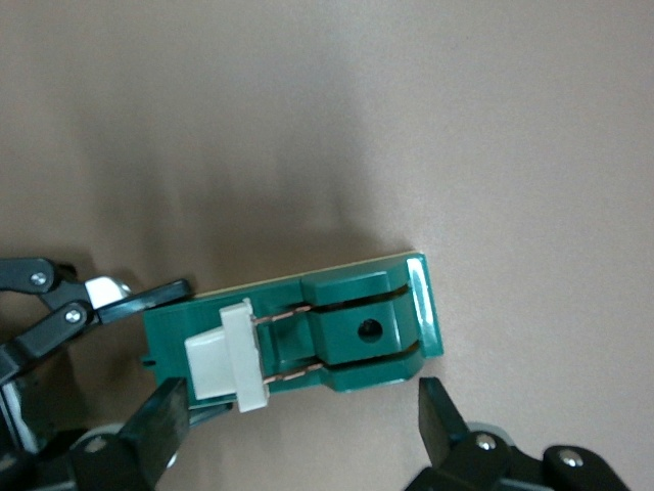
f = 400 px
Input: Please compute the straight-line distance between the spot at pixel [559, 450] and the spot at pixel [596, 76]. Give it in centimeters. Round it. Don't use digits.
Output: Seventeen centimetres.
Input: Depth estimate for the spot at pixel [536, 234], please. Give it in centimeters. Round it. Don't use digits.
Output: Eighteen centimetres.
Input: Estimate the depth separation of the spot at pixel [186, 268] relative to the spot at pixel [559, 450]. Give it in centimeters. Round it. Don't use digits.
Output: Nine centimetres.
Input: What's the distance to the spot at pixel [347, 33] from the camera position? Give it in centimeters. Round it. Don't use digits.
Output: Eighteen centimetres.
